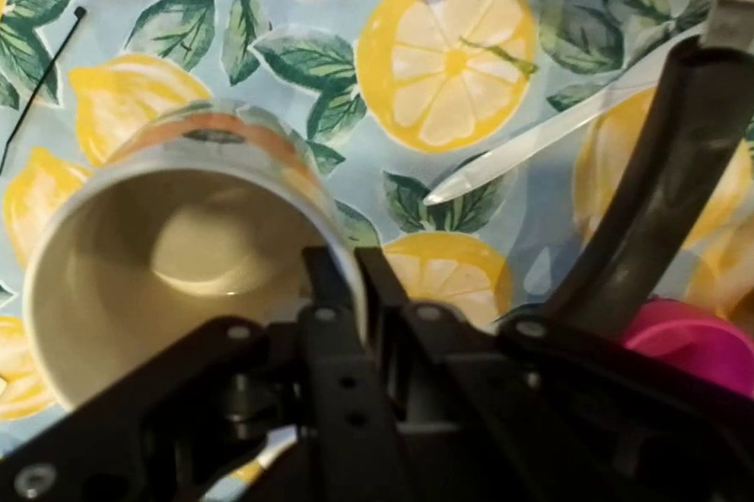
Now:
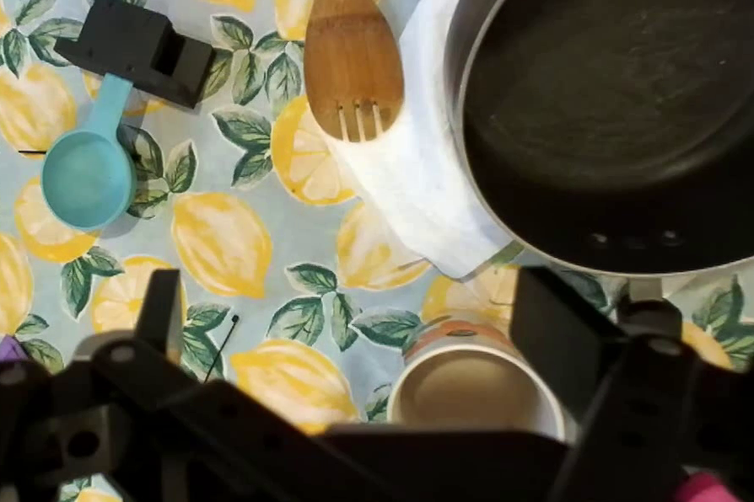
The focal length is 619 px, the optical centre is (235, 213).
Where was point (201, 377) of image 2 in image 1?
[25, 97]
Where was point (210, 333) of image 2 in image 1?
[41, 31]
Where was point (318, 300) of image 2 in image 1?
[209, 1]
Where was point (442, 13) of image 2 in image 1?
out of view
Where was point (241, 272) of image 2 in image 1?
out of view
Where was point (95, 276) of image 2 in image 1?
out of view
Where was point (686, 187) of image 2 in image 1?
out of view
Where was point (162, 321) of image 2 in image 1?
on the gripper
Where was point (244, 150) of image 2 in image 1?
out of view
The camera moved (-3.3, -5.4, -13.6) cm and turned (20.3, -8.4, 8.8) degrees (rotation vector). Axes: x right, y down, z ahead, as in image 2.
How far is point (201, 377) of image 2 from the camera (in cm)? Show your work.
Match in image 1: (25, 97)
Lens distortion: small
With the camera's turn undone = (25, 97) rotated by (-20.3, 8.4, -8.8) degrees = (124, 344)
Shift in x = 124 − 201 = -77 px
Pixels from centre = 124 − 235 = -111 px
Depth = (focal length × move right − pixels from centre × move ahead) / shift = (619 × (-3.3) − (-111) × (-13.6)) / (-77) = (-2042.7 − 1509.6) / (-77) = -3552.3 / (-77) = 46.1 cm
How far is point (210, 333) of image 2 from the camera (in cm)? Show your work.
Match in image 1: (41, 31)
Lens distortion: small
With the camera's turn undone = (41, 31) rotated by (-20.3, 8.4, -8.8) degrees = (134, 280)
Shift in x = 134 − 210 = -76 px
Pixels from centre = 134 − 235 = -101 px
Depth = (focal length × move right − pixels from centre × move ahead) / shift = (619 × (-3.3) − (-101) × (-13.6)) / (-76) = (-2042.7 − 1373.6) / (-76) = -3416.3 / (-76) = 45.0 cm
